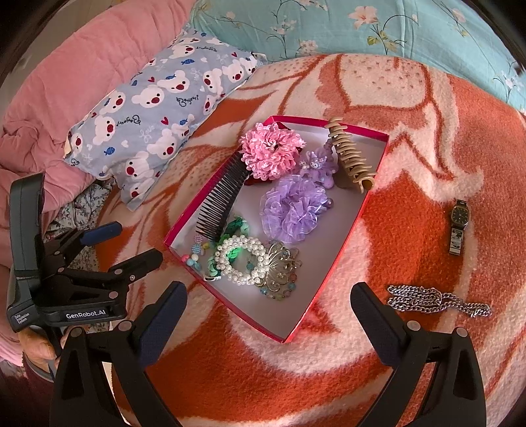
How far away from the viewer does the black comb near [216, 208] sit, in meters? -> The black comb near [216, 208] sits about 0.277 meters away.
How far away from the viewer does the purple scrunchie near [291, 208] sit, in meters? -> The purple scrunchie near [291, 208] sits about 0.213 meters away.
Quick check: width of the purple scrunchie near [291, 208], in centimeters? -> Approximately 6.5 centimeters.
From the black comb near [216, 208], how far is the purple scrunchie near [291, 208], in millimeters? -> Roughly 115 millimeters in a straight line.
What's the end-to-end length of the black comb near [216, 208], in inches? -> Probably 4.7 inches.
